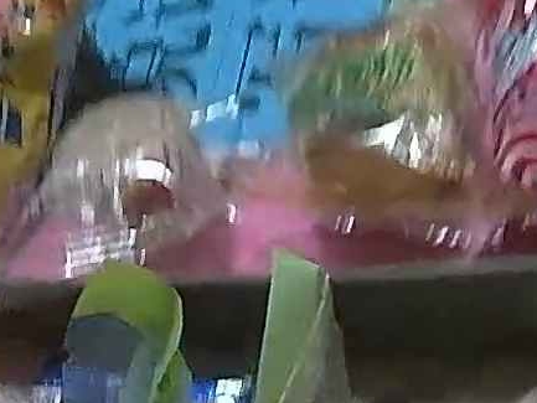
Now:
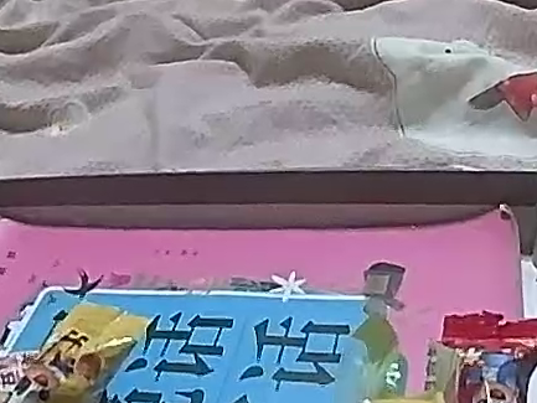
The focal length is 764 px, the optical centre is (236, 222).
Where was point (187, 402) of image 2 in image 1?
[193, 41]
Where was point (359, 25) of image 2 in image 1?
out of view
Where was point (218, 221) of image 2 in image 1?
out of view
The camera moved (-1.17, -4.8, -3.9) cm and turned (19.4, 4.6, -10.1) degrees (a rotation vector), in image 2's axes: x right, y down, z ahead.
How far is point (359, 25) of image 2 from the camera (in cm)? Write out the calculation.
In image 1: out of view, so can't triangulate
Depth ≈ 49.0 cm
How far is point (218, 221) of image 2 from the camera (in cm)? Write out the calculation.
In image 1: out of view, so can't triangulate
Depth ≈ 38.3 cm
